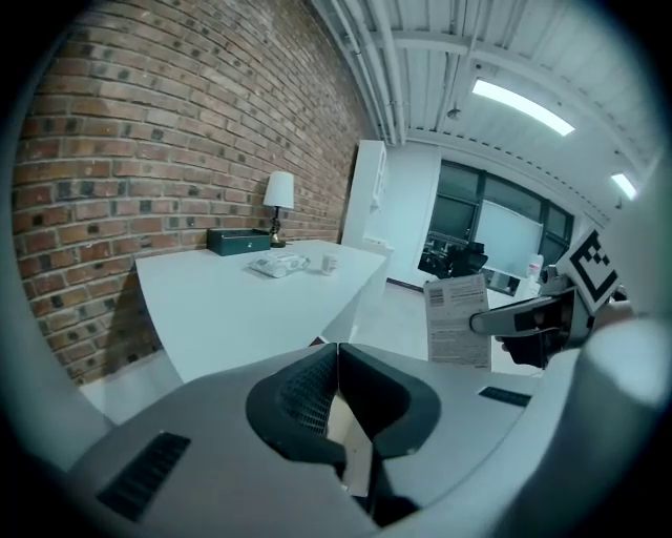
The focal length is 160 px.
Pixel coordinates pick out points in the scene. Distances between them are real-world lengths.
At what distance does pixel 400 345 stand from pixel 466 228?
2.862 meters

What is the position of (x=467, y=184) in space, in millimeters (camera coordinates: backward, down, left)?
(-2490, -1648, -2656)

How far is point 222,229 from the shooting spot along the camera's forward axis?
2.067 feet

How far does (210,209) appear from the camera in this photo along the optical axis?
0.550m

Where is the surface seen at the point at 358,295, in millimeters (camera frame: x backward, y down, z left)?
(-993, 194, -136)

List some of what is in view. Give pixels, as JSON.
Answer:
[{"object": "box", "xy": [458, 322]}]

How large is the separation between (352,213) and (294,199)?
933 millimetres

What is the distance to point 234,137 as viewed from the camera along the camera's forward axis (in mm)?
517

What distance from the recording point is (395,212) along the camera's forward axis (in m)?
2.816

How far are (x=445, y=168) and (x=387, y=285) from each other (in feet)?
8.790

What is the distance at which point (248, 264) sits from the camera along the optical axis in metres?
0.472

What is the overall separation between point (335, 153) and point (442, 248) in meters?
2.788

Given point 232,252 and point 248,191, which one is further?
point 248,191

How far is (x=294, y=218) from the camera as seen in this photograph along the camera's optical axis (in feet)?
3.620

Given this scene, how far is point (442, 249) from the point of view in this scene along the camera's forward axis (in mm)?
2918

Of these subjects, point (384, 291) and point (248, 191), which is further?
point (384, 291)

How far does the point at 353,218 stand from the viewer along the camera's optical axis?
1.838m

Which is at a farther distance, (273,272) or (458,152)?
(458,152)
